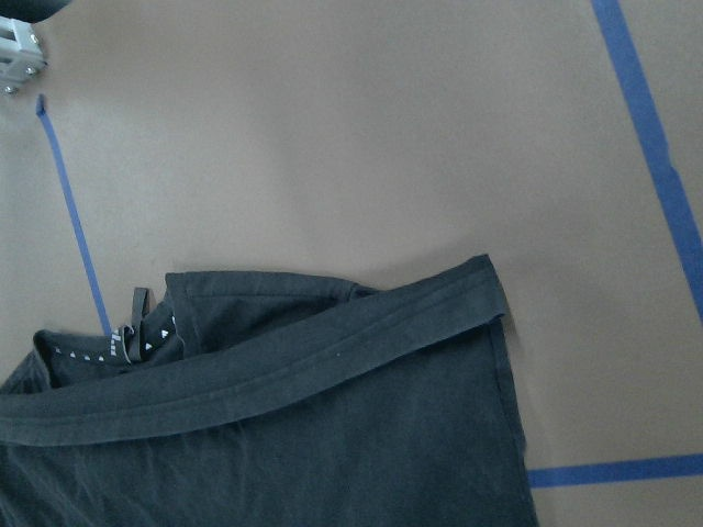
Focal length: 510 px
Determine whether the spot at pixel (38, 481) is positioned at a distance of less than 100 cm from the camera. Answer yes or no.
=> yes
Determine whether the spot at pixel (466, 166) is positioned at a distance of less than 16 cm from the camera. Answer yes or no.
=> no
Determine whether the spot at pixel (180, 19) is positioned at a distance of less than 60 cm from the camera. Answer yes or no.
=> yes
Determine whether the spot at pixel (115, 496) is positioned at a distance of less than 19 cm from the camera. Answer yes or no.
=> no
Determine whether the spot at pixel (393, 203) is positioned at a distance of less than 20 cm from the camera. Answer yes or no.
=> no
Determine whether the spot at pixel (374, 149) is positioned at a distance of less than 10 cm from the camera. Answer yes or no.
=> no
